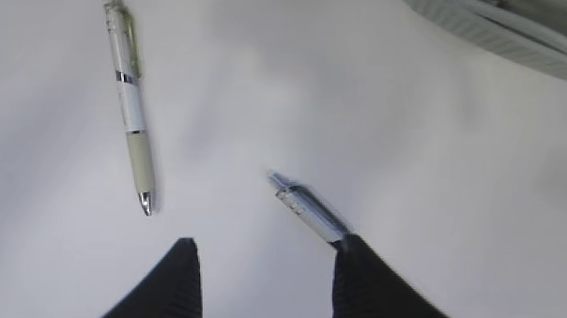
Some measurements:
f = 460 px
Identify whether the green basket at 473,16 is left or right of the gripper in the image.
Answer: right
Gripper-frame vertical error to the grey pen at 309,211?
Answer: down by 7.5 cm
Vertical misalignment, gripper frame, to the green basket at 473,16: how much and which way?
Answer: up by 4.6 cm
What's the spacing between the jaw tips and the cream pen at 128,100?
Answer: 20.5 cm
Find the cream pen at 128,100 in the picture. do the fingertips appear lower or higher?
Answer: lower
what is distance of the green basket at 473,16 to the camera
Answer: 18.9 cm
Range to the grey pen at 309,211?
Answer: 28.0 cm
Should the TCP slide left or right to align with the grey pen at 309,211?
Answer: right
